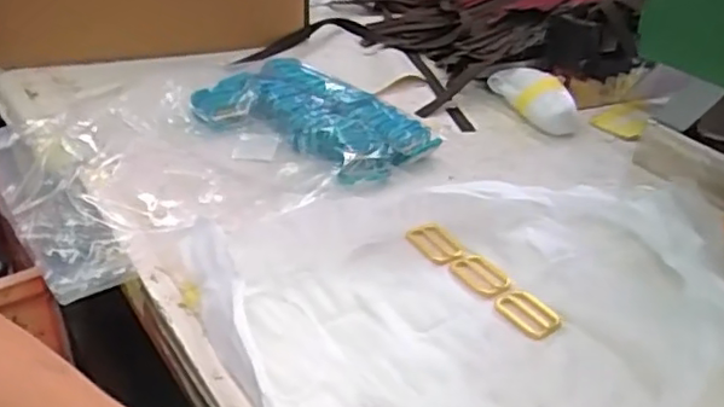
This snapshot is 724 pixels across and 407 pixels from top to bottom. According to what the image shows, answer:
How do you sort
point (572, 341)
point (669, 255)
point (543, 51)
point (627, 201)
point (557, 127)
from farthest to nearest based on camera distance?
point (543, 51) → point (557, 127) → point (627, 201) → point (669, 255) → point (572, 341)

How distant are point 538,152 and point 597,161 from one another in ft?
0.193

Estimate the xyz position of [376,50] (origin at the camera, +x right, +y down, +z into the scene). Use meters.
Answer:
(0.019, -0.198, 0.921)

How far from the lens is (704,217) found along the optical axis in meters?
0.608

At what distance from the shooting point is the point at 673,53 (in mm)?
480

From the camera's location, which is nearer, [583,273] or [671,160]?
[583,273]

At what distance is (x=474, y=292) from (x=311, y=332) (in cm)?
12.8

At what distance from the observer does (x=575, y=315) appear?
19.68 inches

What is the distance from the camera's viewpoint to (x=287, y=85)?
739 millimetres

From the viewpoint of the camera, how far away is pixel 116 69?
2.672 feet

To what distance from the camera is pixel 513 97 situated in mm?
784

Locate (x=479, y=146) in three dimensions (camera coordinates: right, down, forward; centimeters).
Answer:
(12.0, -5.8, 72.2)

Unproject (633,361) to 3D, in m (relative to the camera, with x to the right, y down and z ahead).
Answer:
(0.175, 0.102, 0.450)

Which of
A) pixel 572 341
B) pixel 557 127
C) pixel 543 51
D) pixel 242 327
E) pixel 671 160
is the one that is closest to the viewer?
pixel 242 327

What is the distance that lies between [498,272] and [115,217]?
0.310 meters

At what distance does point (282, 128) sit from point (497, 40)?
0.340 meters

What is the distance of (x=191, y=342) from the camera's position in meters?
0.470

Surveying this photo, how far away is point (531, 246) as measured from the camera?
21.60 inches

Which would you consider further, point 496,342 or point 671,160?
point 671,160

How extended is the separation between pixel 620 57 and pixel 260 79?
1.280 ft

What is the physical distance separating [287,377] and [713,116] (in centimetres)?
44.5

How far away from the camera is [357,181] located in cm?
62.4

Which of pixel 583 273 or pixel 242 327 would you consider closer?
pixel 242 327
